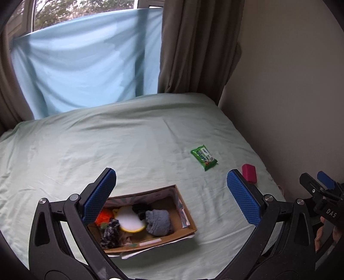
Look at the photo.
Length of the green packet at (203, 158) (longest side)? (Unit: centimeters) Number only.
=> 11
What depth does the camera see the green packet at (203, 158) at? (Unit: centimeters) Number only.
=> 56
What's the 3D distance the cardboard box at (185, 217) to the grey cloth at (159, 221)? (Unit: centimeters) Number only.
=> 7
